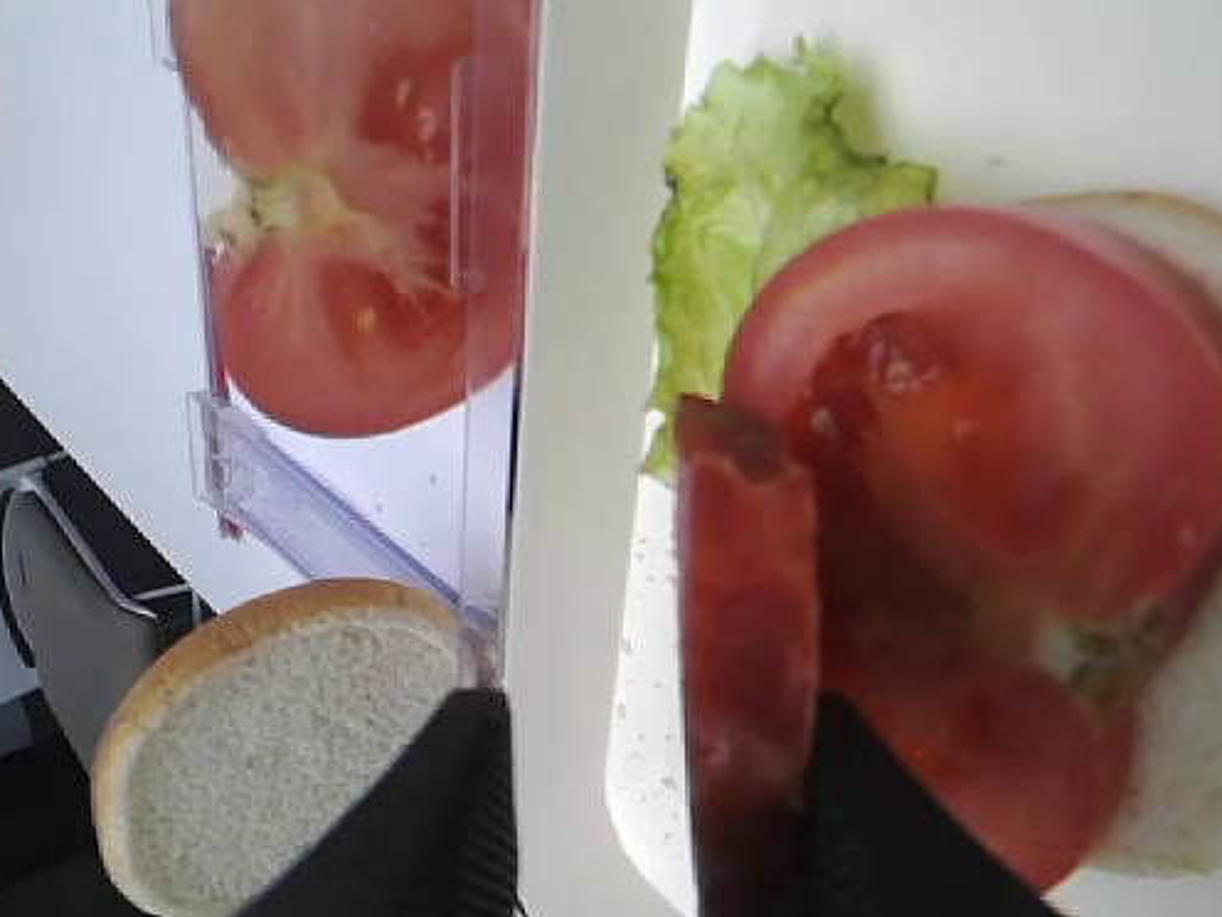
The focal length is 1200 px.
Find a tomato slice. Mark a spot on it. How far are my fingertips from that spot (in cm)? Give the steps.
Where the fingertips would meet: at (650, 786), depth ≈ 11.9 cm
Tomato slice: at (326, 16), depth ≈ 19.1 cm
Ahead = object depth - fingertip depth = 19.1 - 11.9 = 7.2 cm
Right of the fingertips ≈ -5.1 cm
Down from the fingertips ≈ -10.2 cm
Total distance = √(ahead² + right² + down²) = √(7.2² + (-5.1)² + (-10.2)²) = 13.5 cm
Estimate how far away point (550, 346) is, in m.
0.209
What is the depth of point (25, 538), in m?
1.652
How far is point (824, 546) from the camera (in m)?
0.157
